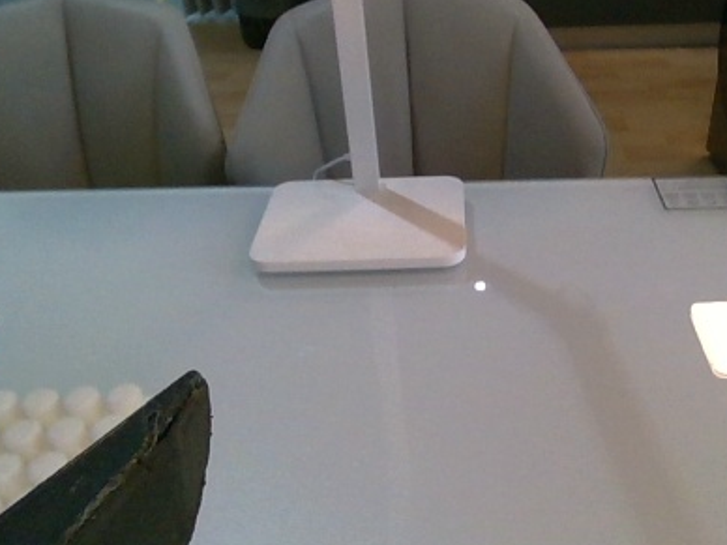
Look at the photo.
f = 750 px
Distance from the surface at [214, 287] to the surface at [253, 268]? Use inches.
1.8 inches
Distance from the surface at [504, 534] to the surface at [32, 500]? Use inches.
18.3 inches
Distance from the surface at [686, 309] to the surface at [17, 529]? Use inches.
26.7 inches
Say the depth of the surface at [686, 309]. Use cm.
66.7 centimeters
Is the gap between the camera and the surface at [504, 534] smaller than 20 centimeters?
no
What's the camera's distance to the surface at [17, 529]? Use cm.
7.6 centimeters
